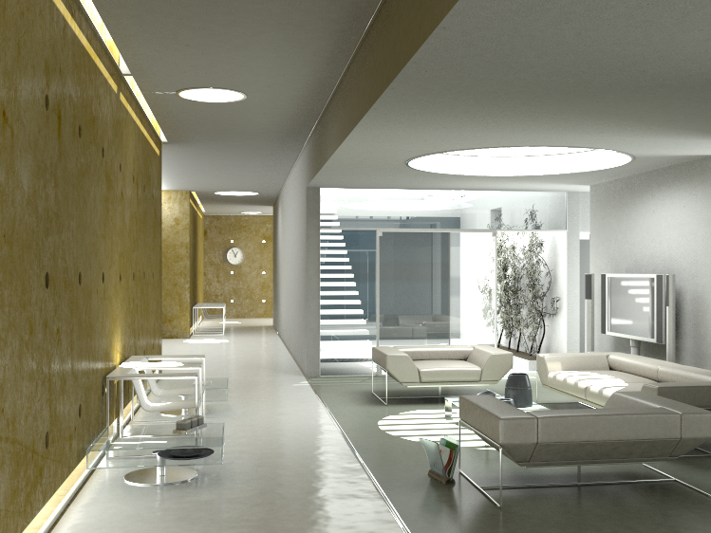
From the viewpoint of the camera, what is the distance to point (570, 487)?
5.82 m

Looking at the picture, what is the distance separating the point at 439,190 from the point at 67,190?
7.59m

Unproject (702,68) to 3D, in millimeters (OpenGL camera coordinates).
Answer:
(2055, 1170, -4952)

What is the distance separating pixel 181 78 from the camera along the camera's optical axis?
25.9 ft

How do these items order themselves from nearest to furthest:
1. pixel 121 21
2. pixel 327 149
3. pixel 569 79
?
pixel 569 79, pixel 121 21, pixel 327 149

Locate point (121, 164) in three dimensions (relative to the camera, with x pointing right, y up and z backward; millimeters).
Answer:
(-2162, 945, -7841)

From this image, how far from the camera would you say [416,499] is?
18.1 ft

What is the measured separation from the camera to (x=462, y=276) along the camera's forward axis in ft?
40.3

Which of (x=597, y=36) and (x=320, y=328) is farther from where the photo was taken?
(x=320, y=328)

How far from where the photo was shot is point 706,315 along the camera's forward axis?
877 centimetres

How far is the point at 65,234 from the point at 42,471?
58.2 inches

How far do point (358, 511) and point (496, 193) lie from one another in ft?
25.9

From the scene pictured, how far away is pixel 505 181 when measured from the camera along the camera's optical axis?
442 inches

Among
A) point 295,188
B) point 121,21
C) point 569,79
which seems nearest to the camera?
point 569,79

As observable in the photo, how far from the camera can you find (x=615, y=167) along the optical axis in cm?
967

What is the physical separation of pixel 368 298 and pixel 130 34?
6.40 meters

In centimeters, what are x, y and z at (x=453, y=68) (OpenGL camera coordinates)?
(58, 117, -498)

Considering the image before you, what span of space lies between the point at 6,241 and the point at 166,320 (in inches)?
593

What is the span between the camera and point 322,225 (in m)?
12.0

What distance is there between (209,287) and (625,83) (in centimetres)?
2233

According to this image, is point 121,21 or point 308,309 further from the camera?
point 308,309

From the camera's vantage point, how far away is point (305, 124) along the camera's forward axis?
10345 millimetres
